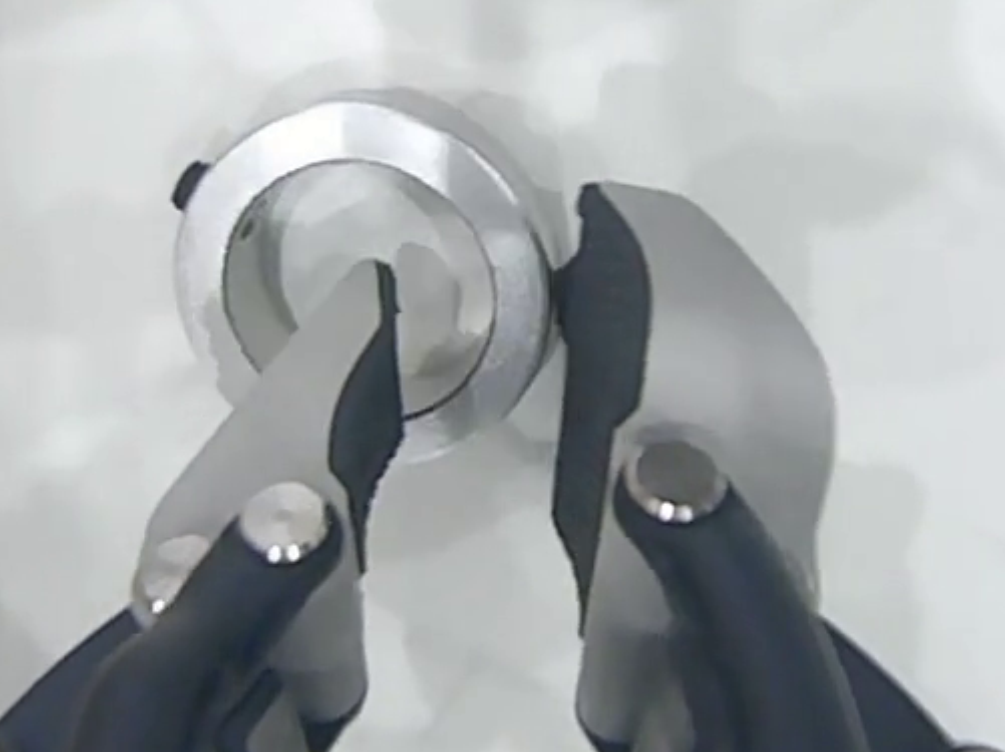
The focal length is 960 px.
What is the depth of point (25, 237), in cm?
14.5
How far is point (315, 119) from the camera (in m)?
0.12
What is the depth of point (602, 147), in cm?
12.8
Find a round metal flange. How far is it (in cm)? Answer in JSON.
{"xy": [356, 177], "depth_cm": 13.2}
